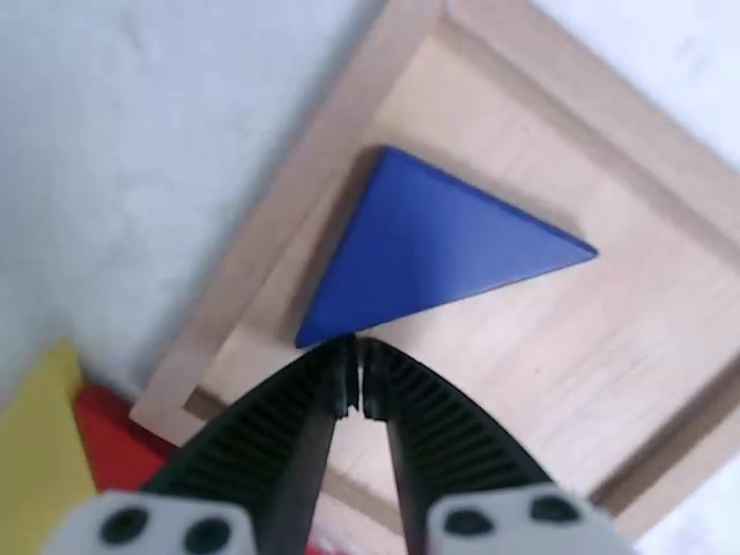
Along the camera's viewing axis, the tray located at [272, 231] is 4.4 in out.
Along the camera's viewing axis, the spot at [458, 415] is 3.9 in out.
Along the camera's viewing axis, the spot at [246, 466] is 3.4 in out.
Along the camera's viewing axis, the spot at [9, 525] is 5.4 in out.
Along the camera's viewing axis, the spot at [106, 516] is 2.8 in out.
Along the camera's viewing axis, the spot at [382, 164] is 4.2 in out.
